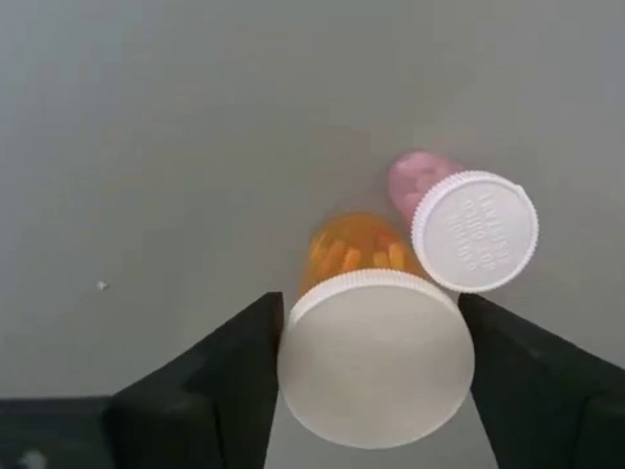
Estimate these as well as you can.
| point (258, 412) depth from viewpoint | 0.082 m |
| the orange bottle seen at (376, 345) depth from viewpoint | 0.084 m |
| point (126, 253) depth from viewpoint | 0.156 m |
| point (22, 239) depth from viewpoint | 0.155 m |
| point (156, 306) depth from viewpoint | 0.162 m |
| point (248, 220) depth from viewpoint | 0.151 m |
